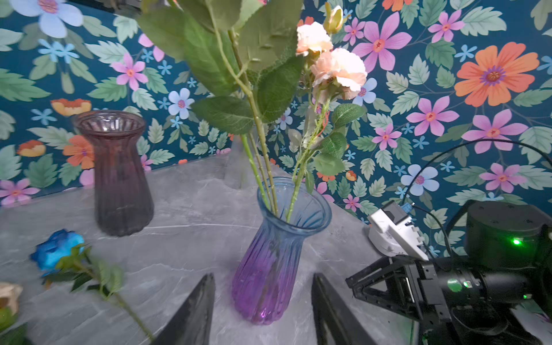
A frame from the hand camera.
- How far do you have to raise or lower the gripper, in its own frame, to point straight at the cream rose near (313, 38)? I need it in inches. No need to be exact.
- Move 5 in up.
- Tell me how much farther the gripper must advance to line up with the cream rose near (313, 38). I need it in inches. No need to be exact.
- 10 in or so.
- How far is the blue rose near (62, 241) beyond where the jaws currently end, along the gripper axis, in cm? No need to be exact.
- Roughly 17 cm.
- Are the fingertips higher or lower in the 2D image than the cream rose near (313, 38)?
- In the 2D image, the fingertips appear lower than the cream rose near (313, 38).
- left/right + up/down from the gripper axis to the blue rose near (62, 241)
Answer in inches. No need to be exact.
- The gripper should go 12 in left and 5 in down.
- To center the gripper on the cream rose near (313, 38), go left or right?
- Right, no doubt.
